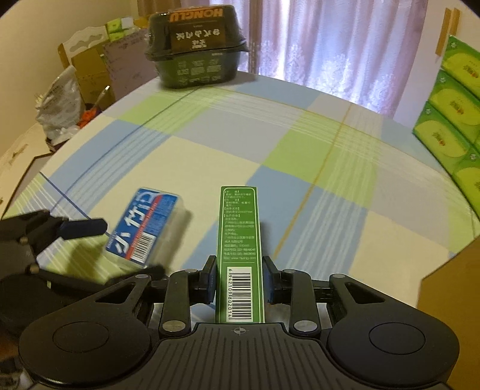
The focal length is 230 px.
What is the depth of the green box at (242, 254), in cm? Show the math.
Physical size ~ 2.6 cm
Edge pixels: (216, 255), (262, 254)
Size in the image = sqrt((262 - 216)**2 + (255 - 254)**2) = 46 px
Depth = focal length * physical size / size in the image = 230 * 2.6 / 46 = 13.0 cm
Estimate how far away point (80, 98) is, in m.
0.772
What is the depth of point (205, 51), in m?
0.344
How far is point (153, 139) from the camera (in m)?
0.315
